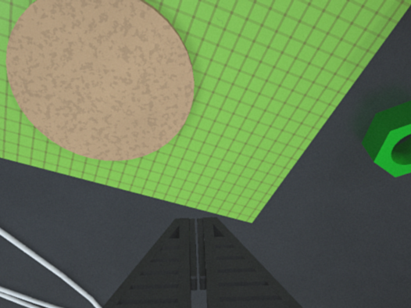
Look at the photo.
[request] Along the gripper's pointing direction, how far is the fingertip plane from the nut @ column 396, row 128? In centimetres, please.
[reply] 9.6
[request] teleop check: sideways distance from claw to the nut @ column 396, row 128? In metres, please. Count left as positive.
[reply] -0.118
